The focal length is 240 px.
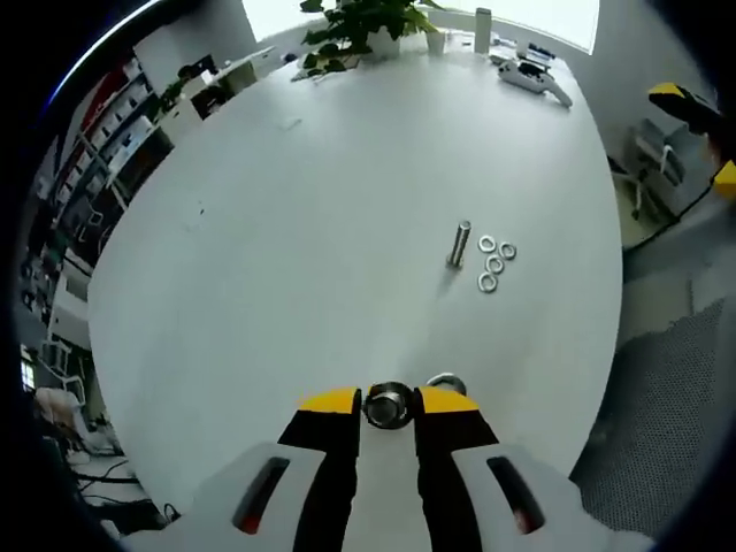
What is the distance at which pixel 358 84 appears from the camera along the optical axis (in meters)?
0.437

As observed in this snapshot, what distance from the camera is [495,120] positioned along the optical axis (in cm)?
32.6

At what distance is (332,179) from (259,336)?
0.683 ft

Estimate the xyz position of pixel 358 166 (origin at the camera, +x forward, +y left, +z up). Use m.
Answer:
(0.296, 0.035, 0.151)

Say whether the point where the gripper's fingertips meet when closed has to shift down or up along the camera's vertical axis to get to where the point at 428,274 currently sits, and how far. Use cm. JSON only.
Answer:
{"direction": "up", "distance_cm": 5.6}

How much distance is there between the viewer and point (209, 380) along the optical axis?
0.655 feet

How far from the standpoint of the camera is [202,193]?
33.6 centimetres

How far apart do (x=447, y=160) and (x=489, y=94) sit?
0.297 meters

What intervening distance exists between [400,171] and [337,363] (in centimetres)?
23.2

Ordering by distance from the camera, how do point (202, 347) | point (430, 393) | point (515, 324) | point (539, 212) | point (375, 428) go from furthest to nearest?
1. point (539, 212)
2. point (202, 347)
3. point (515, 324)
4. point (375, 428)
5. point (430, 393)

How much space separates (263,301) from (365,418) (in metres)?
0.152

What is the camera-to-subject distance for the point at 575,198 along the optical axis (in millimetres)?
244

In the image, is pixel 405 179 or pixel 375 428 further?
pixel 405 179

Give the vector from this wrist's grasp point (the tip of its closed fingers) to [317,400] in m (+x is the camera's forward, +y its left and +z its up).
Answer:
(-0.035, 0.025, 0.001)

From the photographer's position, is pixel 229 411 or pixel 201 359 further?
pixel 201 359

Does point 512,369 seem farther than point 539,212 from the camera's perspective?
No

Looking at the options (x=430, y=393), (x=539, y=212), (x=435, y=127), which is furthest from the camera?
(x=435, y=127)

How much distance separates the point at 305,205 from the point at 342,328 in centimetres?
16.1

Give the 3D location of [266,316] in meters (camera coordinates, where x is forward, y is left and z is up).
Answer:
(0.224, 0.120, -0.037)

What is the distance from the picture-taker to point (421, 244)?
237 mm

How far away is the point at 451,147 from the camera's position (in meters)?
0.296

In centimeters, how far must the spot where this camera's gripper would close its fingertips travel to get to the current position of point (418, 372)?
7.6

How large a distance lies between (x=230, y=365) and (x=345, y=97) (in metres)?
0.525

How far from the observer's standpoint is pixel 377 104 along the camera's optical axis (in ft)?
1.227

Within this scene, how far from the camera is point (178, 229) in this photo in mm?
308

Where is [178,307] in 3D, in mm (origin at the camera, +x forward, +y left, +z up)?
(242, 281, -37)

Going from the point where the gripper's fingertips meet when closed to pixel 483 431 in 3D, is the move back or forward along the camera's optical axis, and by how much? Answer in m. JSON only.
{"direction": "back", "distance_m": 0.060}
